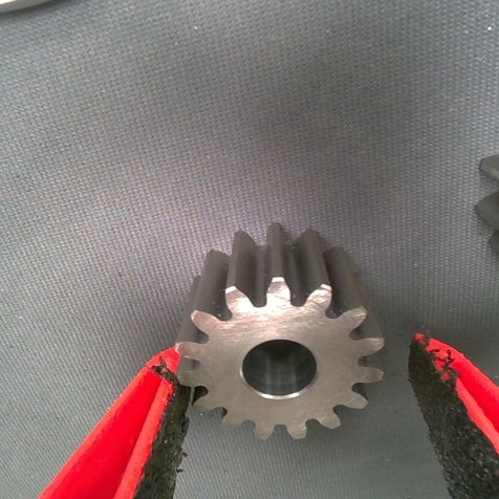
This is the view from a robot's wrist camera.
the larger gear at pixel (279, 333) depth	7 cm.
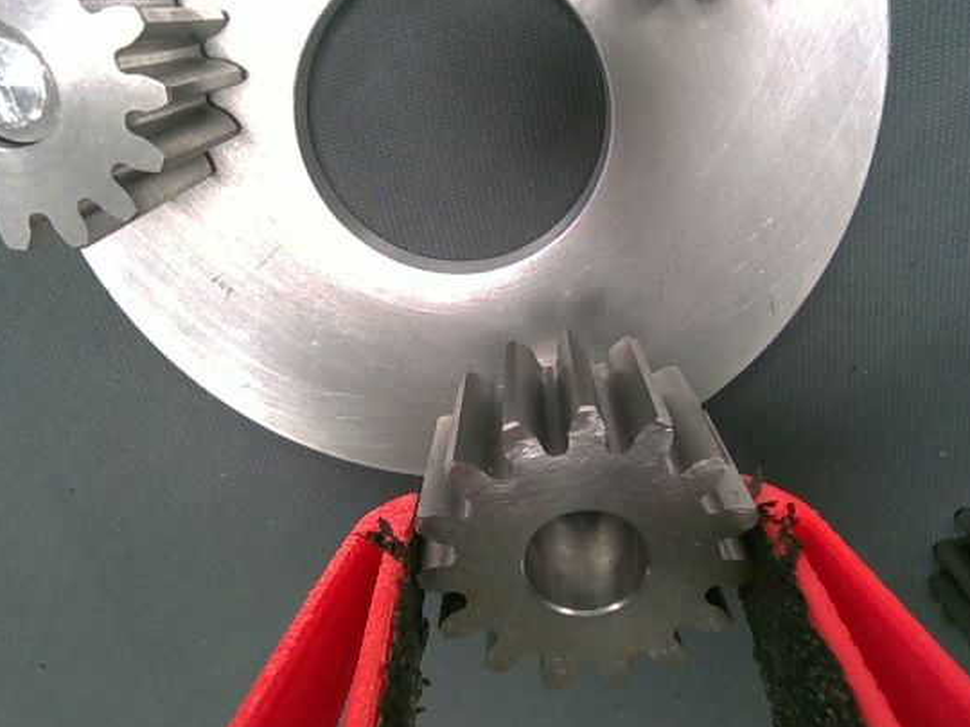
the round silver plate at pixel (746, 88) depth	11 cm.
